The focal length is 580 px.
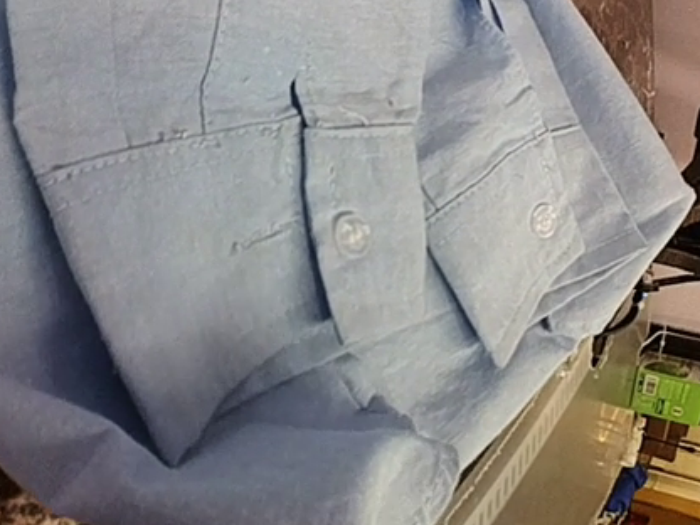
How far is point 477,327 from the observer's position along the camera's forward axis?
7.00 inches

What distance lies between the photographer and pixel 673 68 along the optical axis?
2.025ft

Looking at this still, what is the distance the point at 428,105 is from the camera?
0.549ft

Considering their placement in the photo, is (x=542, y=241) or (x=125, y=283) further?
(x=542, y=241)

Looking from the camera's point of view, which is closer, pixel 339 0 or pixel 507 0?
pixel 339 0

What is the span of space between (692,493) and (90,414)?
21.049ft

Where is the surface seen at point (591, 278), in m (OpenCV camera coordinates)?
(0.093, 0.006, 0.210)

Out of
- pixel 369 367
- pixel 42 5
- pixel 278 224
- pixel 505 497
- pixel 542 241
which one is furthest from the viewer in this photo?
pixel 505 497

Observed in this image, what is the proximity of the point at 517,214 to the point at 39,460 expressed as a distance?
155mm

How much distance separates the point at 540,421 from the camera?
362mm

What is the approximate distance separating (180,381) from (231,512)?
0.118 feet

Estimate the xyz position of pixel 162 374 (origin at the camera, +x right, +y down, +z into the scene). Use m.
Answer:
(-0.037, 0.022, 0.110)

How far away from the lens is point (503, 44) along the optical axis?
0.178 meters

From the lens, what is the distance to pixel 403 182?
0.157m

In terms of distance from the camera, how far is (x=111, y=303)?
0.101m

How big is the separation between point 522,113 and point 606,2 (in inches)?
10.82

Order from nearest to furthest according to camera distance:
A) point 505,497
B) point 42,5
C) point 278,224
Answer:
1. point 42,5
2. point 278,224
3. point 505,497

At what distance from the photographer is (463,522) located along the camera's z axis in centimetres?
28.6

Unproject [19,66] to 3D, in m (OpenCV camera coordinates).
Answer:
(-0.054, -0.032, 0.080)

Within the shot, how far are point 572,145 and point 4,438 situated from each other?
0.211 meters

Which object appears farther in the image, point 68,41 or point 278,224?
point 278,224

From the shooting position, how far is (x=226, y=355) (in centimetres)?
12.2

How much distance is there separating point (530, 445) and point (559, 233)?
0.208 metres
